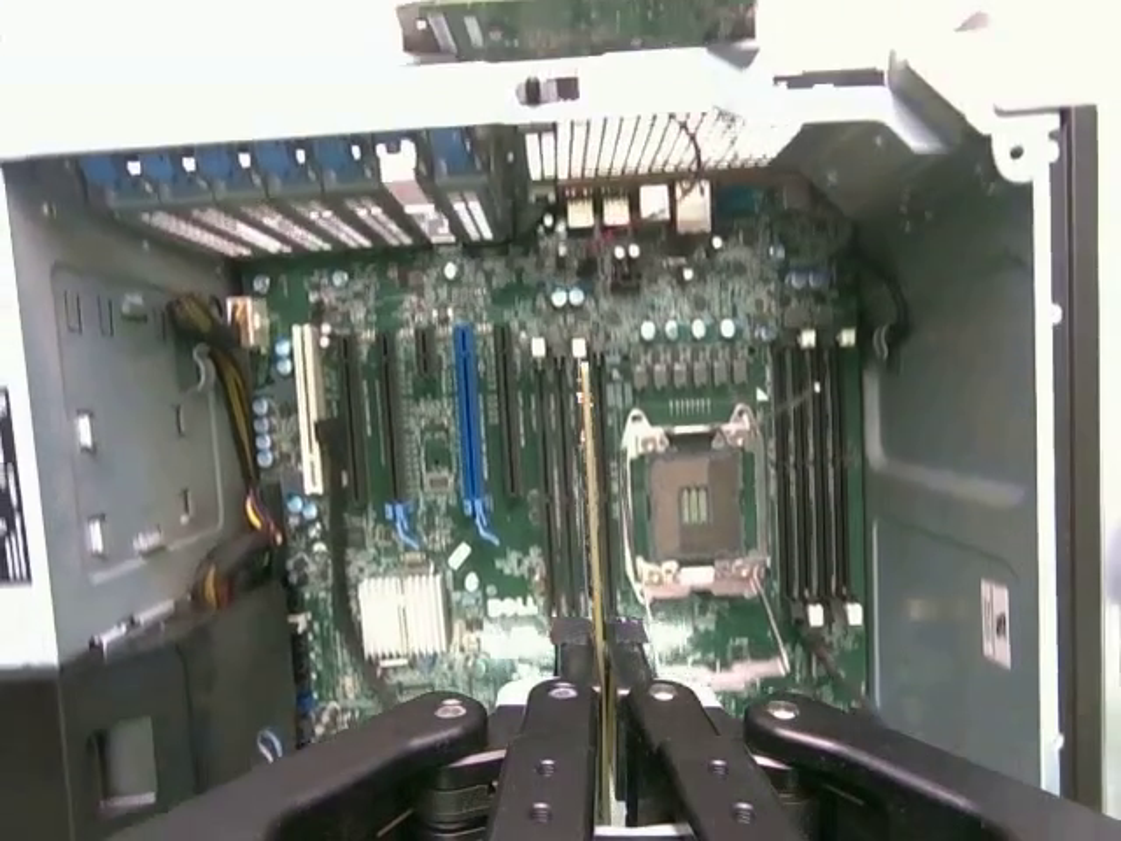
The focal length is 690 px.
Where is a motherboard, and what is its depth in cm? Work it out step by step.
Location: (703, 410)
Edge pixels: (275, 482), (860, 442)
Size in the image = √((860 − 275)² + (482 − 442)²) = 586 px
True size ≈ 31.3 cm
Depth = focal length × true size ÷ size in the image = 690 × 31.3 ÷ 586 = 36.9 cm
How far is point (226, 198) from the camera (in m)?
0.255
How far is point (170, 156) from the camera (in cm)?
23.8
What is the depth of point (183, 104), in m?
0.208
